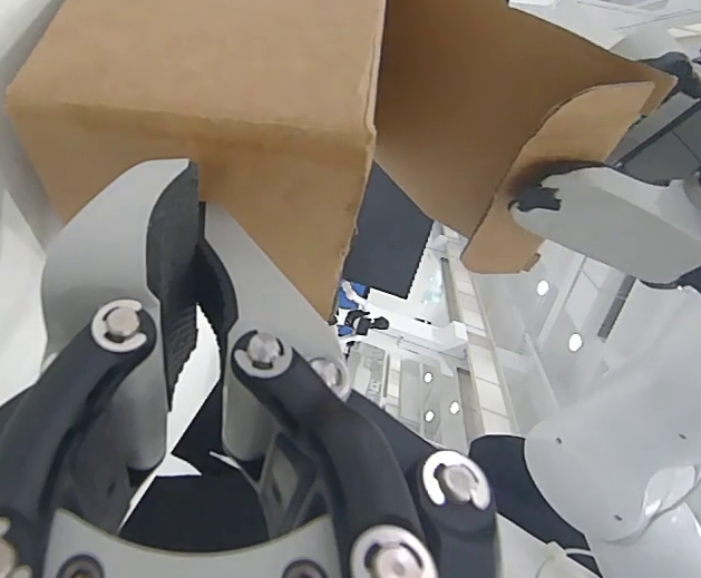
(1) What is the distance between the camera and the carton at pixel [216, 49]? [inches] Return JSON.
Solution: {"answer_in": 4.6}
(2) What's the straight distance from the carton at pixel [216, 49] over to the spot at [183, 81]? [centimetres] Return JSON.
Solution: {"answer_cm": 1.3}
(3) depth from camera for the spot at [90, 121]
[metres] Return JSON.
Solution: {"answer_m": 0.109}
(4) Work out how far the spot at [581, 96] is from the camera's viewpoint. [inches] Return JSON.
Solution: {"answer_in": 4.9}
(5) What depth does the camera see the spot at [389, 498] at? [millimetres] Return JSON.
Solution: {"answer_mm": 74}
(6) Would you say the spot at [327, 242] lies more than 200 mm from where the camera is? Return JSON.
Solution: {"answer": false}
